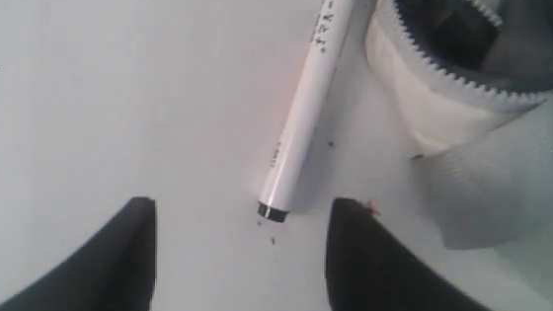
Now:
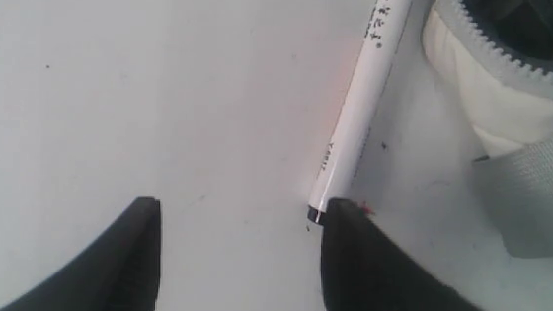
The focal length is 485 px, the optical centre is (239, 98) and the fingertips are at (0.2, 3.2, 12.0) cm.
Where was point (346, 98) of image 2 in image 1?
[293, 100]
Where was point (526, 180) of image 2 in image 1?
[456, 177]
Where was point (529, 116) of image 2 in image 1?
[455, 120]
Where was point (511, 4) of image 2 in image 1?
[443, 14]
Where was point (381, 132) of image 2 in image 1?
[327, 132]
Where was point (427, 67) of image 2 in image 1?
[368, 70]
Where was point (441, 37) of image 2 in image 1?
[380, 43]
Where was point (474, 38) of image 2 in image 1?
[407, 47]
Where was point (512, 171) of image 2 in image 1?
[444, 169]
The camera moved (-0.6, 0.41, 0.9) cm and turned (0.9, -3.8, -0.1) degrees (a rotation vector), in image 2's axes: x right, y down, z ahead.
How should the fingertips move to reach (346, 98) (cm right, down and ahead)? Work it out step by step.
In image 1: (293, 100)
Lens distortion: small
With the camera's turn undone = (293, 100) rotated by (-0.9, 3.8, 0.1) degrees = (326, 108)
Parallax in x = 326 - 346 = -20 px
Pixels from centre = 326 - 239 = 87 px
Depth = (focal length * move right - pixels from centre * move ahead) / parallax = (485 * (-0.6) - 87 * 0.9) / (-20) = (-291 - 78.3) / (-20) = -369.3 / (-20) = 18.5 cm
Right of the camera = (x - centre x) * depth / focal length = (346 - 239) * 18.5 / 485 = 4.1 cm
Down from the camera = (y - centre y) * depth / focal length = (98 - 98) * 18.5 / 485 = 0.0 cm
From the fingertips = (right, down, depth) - fingertips = (4.1, 0.0, 18.5) - (0.2, 3.2, 12.0) = (3.9, -3.2, 6.5) cm
If I closed now, would that point be between the fingertips? no
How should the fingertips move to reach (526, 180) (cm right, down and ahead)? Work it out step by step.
In image 1: (456, 177)
Lens distortion: small
With the camera's turn undone = (456, 177) rotated by (-0.9, 3.8, 0.1) degrees = (496, 188)
Parallax in x = 496 - 526 = -30 px
Pixels from centre = 496 - 239 = 257 px
Depth = (focal length * move right - pixels from centre * move ahead) / parallax = (485 * (-0.6) - 257 * 0.9) / (-30) = (-291 - 231.3) / (-30) = -522.3 / (-30) = 17.4 cm
Right of the camera = (x - centre x) * depth / focal length = (526 - 239) * 17.4 / 485 = 10.3 cm
Down from the camera = (y - centre y) * depth / focal length = (180 - 98) * 17.4 / 485 = 2.9 cm
From the fingertips = (right, down, depth) - fingertips = (10.3, 2.9, 17.4) - (0.2, 3.2, 12.0) = (10.1, -0.3, 5.4) cm
If I closed now, would that point be between the fingertips? no
